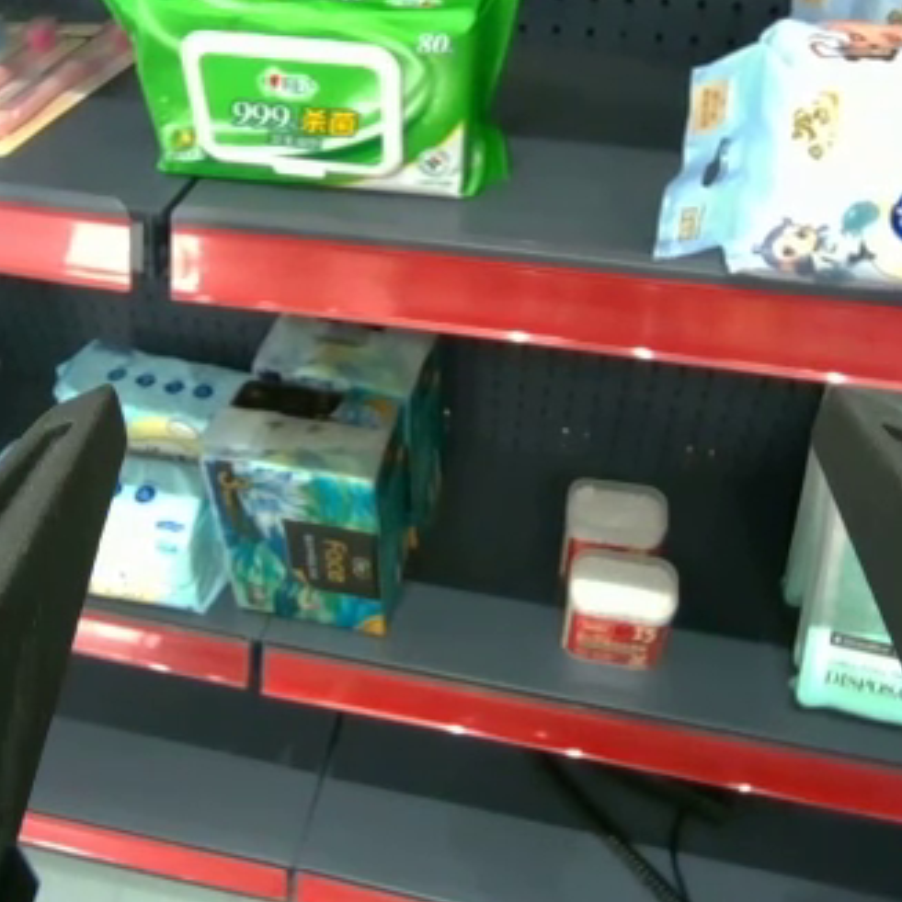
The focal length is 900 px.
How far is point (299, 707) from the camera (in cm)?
104.7
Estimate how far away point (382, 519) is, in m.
0.655
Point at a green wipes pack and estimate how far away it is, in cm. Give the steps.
Location: (318, 67)
Opposite edges: (140, 64), (495, 86)
Size in pixels = sqrt((495 - 140)**2 + (86 - 64)**2) = 356 px
True size ~ 18.4 cm
Distance from the camera = focal length * true size / size in pixels = 900 * 18.4 / 356 = 46.5 cm
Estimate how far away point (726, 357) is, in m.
0.443
